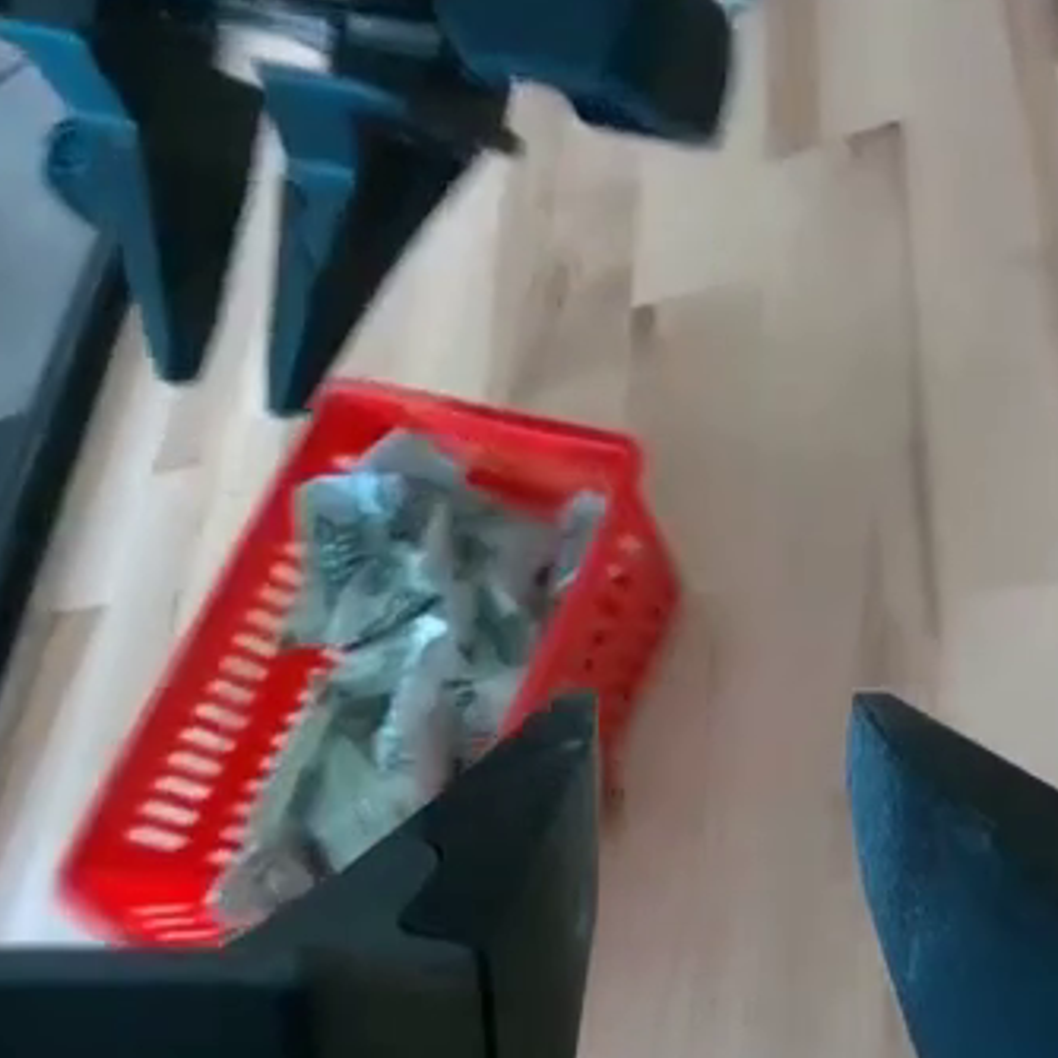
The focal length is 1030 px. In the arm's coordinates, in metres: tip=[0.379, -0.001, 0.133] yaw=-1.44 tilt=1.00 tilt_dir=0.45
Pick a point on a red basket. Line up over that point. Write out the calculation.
Red basket: at (163, 831)
Spot straight below the gripper: (956, 961)
Error right in the picture ≈ -0.189 m
Error up in the picture ≈ 0.041 m
Picture right, in the arm's axes = (cos(yaw), sin(yaw)) = (cos(-1.44), sin(-1.44)) = (0.130, -0.991)
Picture up, in the arm's axes = (-sin(yaw), cos(yaw)) = (0.991, 0.130)
Move = error right * picture right + error up * picture up = -0.189 * (0.130, -0.991) + 0.041 * (0.991, 0.130) = (0.016, 0.193) m
Goal = tip + move = (0.379, -0.001) + (0.016, 0.193) = (0.395, 0.192) m
Distance to move = sqrt(0.016^2 + 0.193^2) = 0.194 m
Lined up before the move (within 0.02 m)? 0.194 >= 0.02, so no
